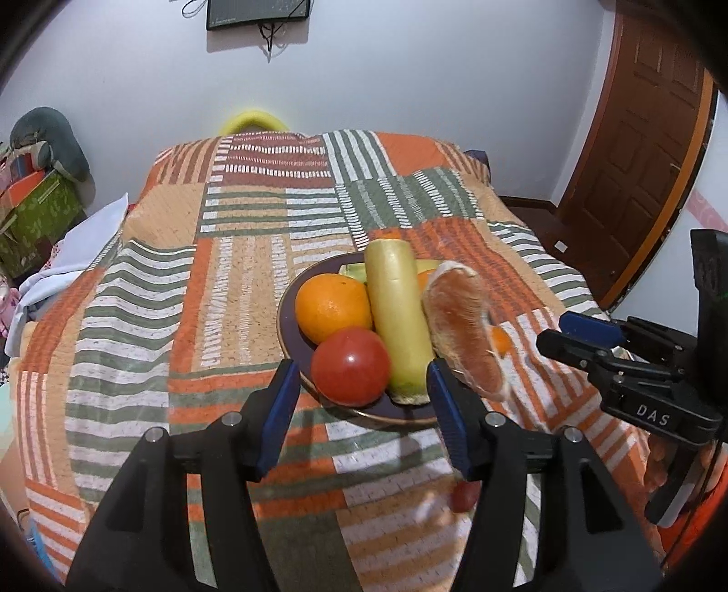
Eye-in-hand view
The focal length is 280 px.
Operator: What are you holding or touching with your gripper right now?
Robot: Nothing; the jaws are open.
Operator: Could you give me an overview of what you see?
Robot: A dark round plate of fruit and vegetables sits on a bed covered with a striped, patchwork-style spread. Your open black jaws with blue pads are in the foreground, and a hand at the right holds another black gripper. Behind the bed are a pale wall and a brown wooden door.
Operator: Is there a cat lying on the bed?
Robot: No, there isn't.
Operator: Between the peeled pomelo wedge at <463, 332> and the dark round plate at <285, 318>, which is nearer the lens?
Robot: The peeled pomelo wedge.
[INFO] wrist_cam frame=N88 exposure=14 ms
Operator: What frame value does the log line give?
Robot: The log line gives the frame as N88.
